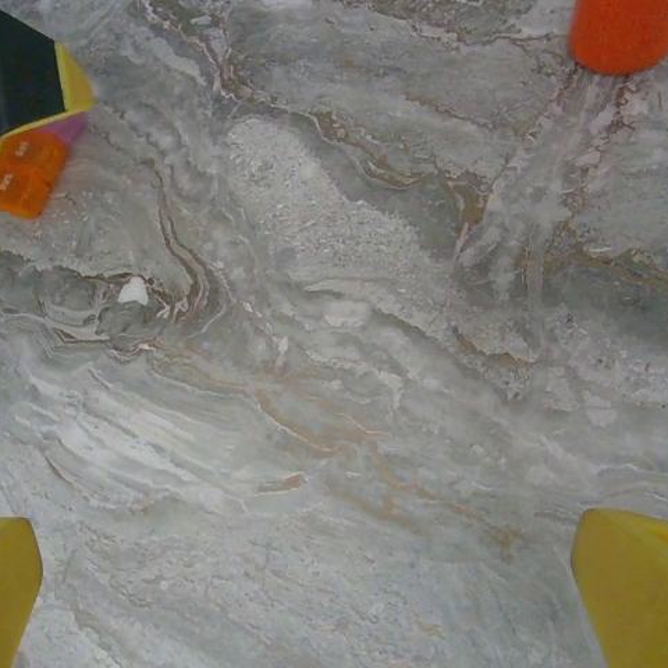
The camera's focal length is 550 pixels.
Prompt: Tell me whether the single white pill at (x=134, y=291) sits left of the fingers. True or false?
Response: True

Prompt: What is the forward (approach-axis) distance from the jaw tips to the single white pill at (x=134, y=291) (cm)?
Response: 24.0

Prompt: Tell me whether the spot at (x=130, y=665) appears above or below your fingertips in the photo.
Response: Below

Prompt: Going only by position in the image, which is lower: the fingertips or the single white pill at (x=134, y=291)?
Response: The fingertips

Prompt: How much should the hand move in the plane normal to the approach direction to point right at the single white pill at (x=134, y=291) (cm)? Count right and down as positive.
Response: -10.1, 4.5

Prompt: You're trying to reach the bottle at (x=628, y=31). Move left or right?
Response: right

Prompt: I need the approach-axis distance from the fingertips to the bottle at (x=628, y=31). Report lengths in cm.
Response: 21.7

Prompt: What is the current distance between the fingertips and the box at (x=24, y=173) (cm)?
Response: 35.2

